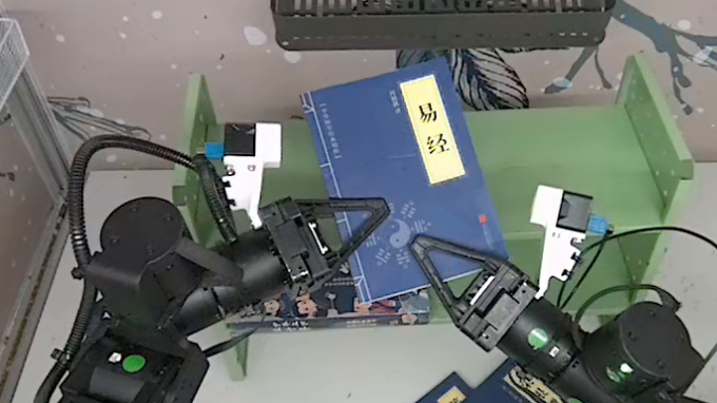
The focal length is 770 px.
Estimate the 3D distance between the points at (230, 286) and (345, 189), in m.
0.126
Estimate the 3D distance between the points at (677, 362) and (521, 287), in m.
0.122
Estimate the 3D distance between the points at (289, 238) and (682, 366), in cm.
29.8
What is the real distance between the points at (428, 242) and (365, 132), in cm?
11.0
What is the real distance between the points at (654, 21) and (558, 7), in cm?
21.2
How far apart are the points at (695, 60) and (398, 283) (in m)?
0.721
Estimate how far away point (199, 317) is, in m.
0.583
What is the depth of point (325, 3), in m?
0.946
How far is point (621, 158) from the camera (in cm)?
86.9
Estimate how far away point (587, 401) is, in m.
0.605
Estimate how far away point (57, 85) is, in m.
1.134
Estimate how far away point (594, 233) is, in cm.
62.1
